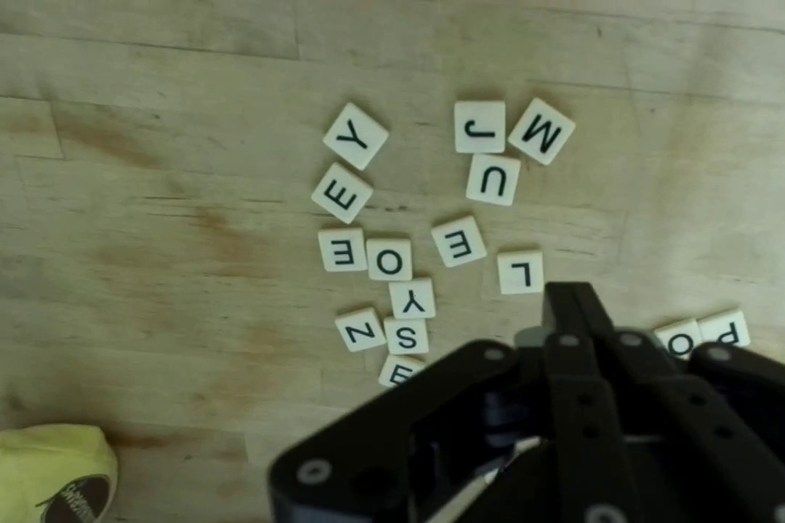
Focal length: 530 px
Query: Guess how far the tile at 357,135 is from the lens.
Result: Close to 201 millimetres.
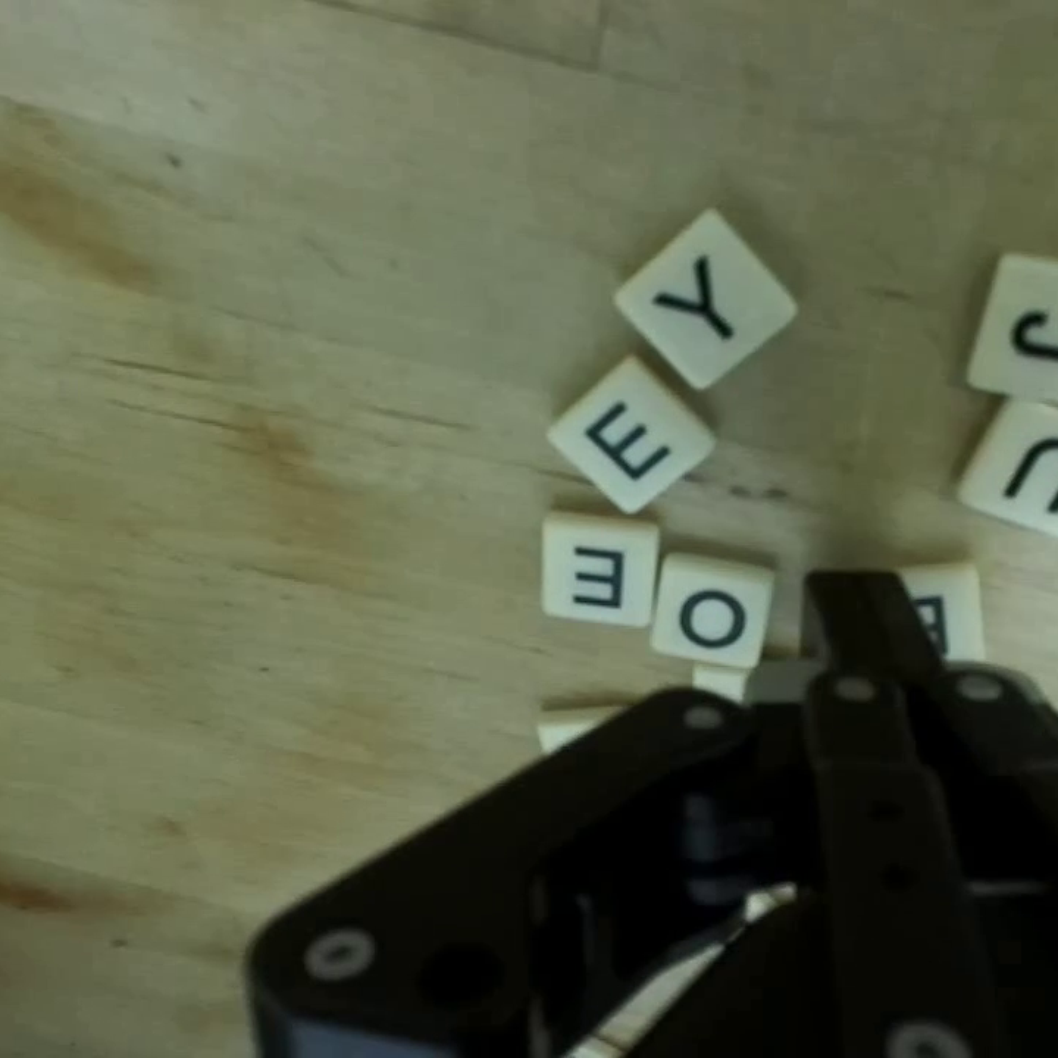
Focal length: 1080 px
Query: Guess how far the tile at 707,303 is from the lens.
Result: Close to 149 millimetres.
